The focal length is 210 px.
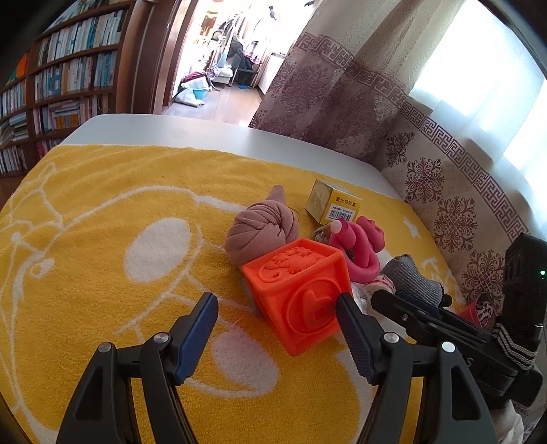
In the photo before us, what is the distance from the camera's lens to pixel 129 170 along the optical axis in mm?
202

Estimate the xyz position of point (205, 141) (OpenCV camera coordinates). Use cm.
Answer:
(-12.0, -16.8, 31.3)

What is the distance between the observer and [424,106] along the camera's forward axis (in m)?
0.39

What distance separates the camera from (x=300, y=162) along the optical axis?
0.38m

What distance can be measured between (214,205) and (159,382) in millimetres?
194

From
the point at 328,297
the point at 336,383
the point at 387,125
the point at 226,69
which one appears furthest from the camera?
the point at 226,69

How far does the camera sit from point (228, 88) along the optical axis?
3.00 meters

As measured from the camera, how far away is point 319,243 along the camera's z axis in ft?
0.43

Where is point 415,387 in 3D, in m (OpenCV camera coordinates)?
(0.153, 0.161, 0.151)

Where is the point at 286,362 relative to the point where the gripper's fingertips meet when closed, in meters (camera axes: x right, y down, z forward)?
(0.008, 0.058, 0.010)

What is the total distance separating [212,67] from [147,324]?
12.291 ft

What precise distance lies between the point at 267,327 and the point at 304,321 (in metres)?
0.05

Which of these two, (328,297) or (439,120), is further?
(439,120)

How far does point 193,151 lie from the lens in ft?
0.89

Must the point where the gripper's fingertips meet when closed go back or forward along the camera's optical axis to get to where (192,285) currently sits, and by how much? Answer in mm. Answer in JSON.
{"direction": "forward", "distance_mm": 25}

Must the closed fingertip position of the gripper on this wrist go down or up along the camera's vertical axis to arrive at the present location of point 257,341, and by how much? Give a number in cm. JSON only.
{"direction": "down", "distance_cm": 4.1}

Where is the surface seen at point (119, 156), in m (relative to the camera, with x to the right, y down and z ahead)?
(-0.212, -0.114, 0.210)

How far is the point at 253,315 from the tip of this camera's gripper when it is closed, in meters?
0.04

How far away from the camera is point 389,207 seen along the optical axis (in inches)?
15.70

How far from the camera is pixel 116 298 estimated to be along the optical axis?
0.12 metres

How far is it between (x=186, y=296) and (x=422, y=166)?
55.0cm

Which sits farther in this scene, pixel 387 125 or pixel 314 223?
pixel 387 125

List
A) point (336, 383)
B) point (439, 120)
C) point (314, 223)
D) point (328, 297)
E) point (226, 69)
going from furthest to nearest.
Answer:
point (226, 69), point (439, 120), point (314, 223), point (336, 383), point (328, 297)

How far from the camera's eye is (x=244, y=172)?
0.926 feet

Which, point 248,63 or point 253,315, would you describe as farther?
point 248,63

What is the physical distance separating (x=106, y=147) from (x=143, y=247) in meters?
0.21

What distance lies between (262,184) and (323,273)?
0.639 ft
